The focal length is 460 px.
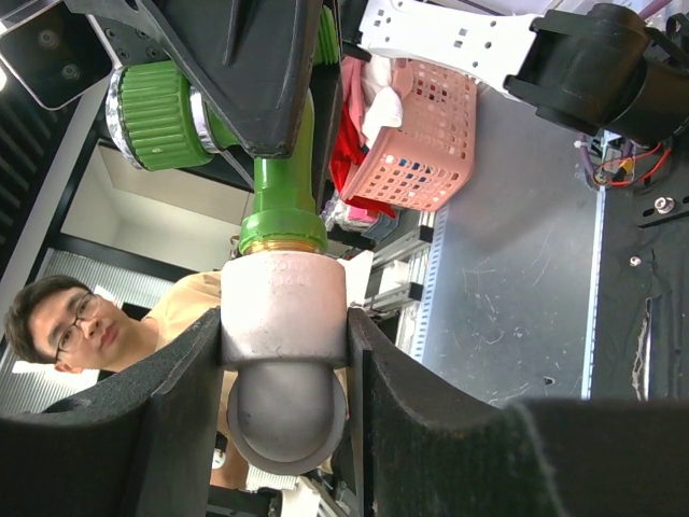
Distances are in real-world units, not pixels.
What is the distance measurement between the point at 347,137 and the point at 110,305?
1.971 feet

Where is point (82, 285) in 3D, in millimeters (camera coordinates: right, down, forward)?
(-554, 58, 931)

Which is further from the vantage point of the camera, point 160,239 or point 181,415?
point 160,239

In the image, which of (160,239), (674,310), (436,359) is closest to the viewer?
(674,310)

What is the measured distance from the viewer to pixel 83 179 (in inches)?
144.62

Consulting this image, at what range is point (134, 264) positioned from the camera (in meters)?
3.73

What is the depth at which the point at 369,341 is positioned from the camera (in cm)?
10.9

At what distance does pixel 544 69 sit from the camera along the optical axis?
1.248ft

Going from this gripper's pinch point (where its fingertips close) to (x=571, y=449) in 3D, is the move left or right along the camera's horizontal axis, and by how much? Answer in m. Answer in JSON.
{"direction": "right", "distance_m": 0.034}

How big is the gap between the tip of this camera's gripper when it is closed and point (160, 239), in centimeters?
400.9

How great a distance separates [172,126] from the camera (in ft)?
0.49

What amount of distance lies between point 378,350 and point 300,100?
75mm

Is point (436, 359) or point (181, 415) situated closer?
point (181, 415)

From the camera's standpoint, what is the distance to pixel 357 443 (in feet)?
0.32

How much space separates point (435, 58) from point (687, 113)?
210 mm

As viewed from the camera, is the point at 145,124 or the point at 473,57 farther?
the point at 473,57

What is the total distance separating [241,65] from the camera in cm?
13.5

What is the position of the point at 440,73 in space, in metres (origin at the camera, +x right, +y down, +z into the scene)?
(0.164, -0.318, 0.807)

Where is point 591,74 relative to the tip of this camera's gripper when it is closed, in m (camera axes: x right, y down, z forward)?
(0.203, -0.156, 0.211)

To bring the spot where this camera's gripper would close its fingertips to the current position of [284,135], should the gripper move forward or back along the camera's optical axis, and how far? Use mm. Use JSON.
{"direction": "back", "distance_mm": 23}

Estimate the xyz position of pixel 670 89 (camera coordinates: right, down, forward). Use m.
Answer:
(0.257, -0.134, 0.386)

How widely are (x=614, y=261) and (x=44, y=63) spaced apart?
464 millimetres

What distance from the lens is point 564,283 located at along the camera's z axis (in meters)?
0.50

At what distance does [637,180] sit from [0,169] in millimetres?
3668

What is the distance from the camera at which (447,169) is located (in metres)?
0.76

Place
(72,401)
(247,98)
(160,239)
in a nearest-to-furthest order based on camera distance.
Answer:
(72,401) → (247,98) → (160,239)

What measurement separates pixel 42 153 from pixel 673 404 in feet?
13.88
